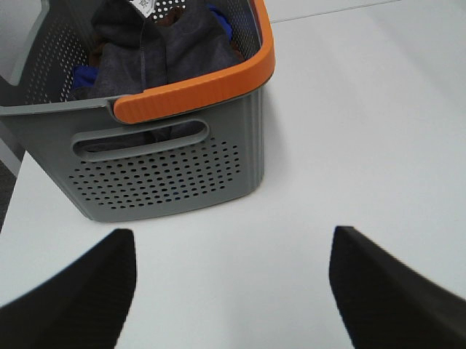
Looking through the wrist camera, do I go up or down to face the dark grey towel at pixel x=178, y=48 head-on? up
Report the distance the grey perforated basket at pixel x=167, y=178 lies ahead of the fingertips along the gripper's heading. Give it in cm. 24.1 cm
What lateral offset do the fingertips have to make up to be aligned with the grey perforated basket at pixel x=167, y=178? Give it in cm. left by 6.3 cm
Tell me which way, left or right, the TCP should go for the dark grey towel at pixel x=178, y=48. left
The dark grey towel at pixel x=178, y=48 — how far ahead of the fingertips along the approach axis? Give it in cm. 42.5 cm
